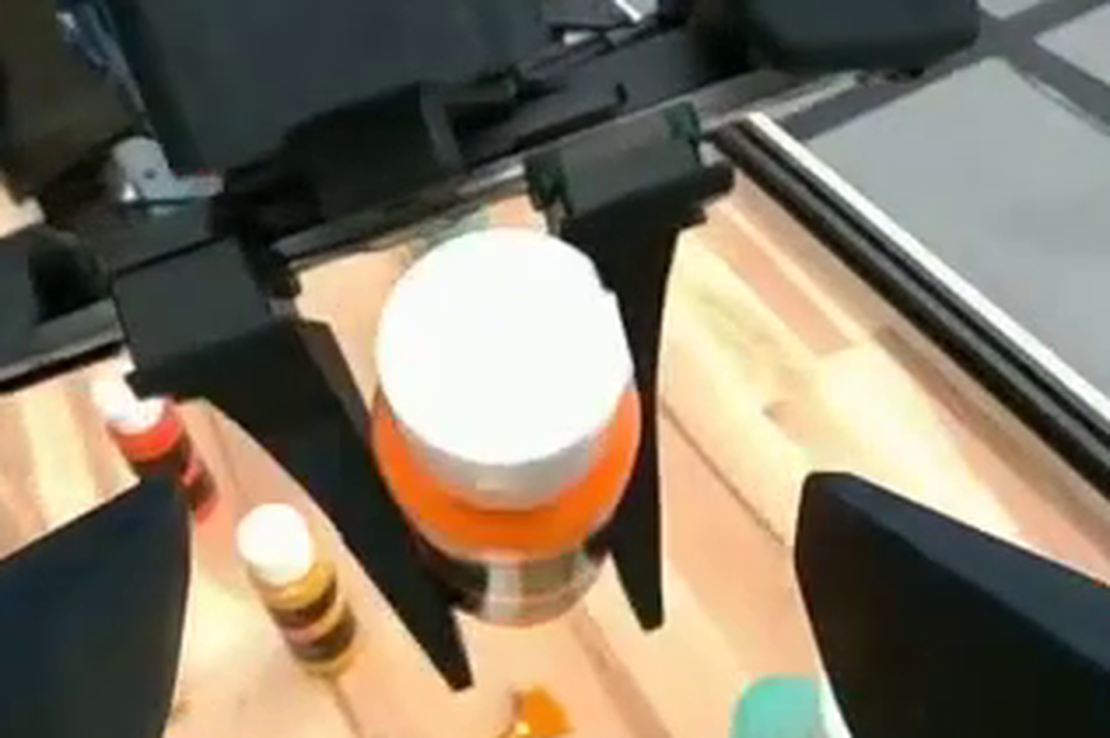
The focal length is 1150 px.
What would you say the width of the white cap at [502, 348] is? Reply in plain English.
Answer: The span of the white cap at [502, 348] from edge to edge is 27 mm.
Let me know the depth of the white cap at [502, 348]. Reply in plain English.
Answer: From the viewpoint of this photo, the white cap at [502, 348] is 123 mm away.
How far apart, point to point, are the white cap at [502, 348] and the orange bottle at [509, 417]? Reply in plain English.
Answer: The direct distance between the white cap at [502, 348] and the orange bottle at [509, 417] works out to 8 mm.
